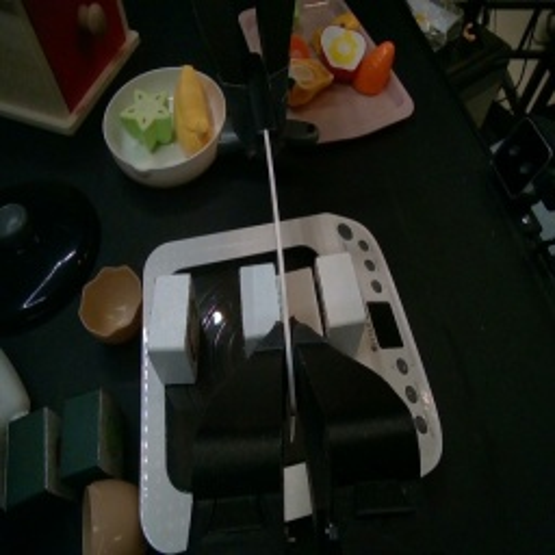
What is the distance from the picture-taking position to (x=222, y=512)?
7.0 cm

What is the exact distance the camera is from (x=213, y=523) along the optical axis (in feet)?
0.227

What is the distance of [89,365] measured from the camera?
0.753 feet

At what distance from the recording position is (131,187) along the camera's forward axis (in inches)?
11.90

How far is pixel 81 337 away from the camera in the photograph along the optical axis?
238 mm
